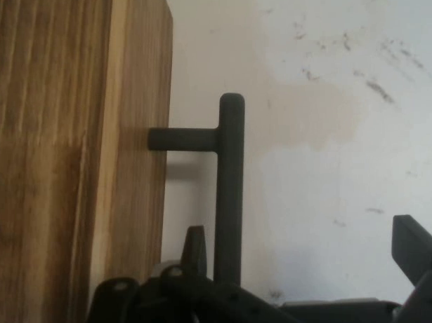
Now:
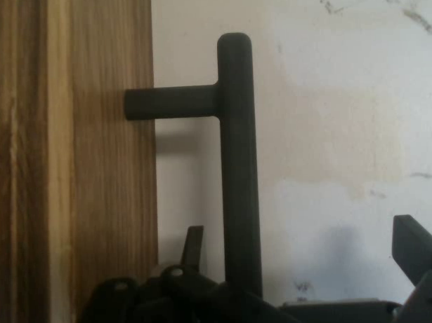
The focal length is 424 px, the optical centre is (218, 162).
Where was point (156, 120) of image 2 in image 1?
[168, 153]
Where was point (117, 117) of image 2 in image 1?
[143, 147]
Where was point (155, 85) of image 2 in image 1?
[169, 126]
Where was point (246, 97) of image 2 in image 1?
[238, 140]
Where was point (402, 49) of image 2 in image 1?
[364, 111]
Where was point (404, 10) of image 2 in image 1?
[368, 82]
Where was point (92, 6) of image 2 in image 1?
[135, 70]
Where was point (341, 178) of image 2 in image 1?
[311, 208]
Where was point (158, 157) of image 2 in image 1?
[167, 181]
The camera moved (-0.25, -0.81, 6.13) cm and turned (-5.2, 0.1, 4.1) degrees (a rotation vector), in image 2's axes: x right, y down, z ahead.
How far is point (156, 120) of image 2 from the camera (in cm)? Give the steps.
Same point in image 1: (168, 153)
Lens distortion: small
With the camera's turn undone = (168, 153) rotated by (5.2, -0.1, -4.1) degrees = (165, 118)
Parallax in x = 165 - 156 = 9 px, too small to triangulate
Estimated depth: about 24.8 cm
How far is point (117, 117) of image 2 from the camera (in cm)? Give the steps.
Same point in image 1: (143, 147)
Lens distortion: small
With the camera's turn undone = (143, 147) rotated by (5.2, -0.1, -4.1) degrees = (139, 114)
Parallax in x = 139 - 117 = 22 px
Pixels from centre = 139 - 218 = -79 px
Depth = (focal length * move right - pixels from centre * move ahead) / parallax = (424 * (-0.25) - (-79) * 6.13) / 22 = (-106 - (-484.27)) / 22 = 378.27 / 22 = 17.2 cm
